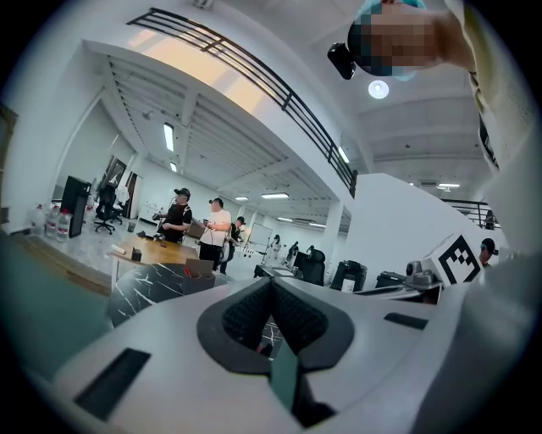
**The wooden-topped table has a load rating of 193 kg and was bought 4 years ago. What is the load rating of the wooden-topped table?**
193 kg

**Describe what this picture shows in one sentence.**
A fisheye view from a gripper shows a bright, white-walled workspace where several people stand near a wooden-topped table, with office chairs around and a black-railed upper level above.

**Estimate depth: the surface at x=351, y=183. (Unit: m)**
3.74 m

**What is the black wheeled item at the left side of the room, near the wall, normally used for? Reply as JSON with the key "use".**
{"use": "sitting"}

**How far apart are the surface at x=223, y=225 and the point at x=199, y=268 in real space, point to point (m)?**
1.68 m

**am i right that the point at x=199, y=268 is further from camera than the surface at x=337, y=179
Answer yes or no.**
No

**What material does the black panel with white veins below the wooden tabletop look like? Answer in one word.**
Marble

